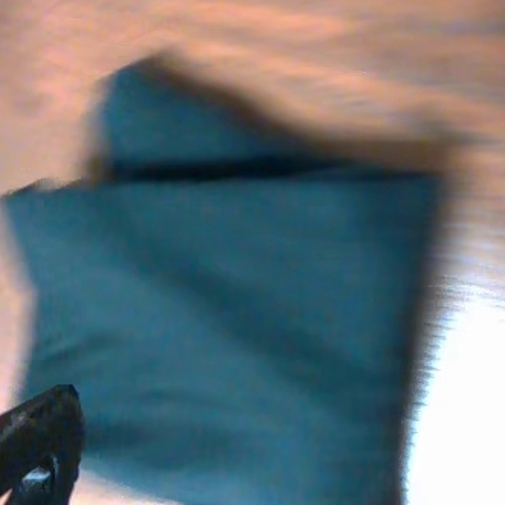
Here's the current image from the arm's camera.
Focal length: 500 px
Along the tool axis, the fabric seen at x=225, y=269 sits beyond the tool tip by 118 mm.
Taken left-right from the claw, the fabric seen at x=225, y=269 is located 42 mm to the left.
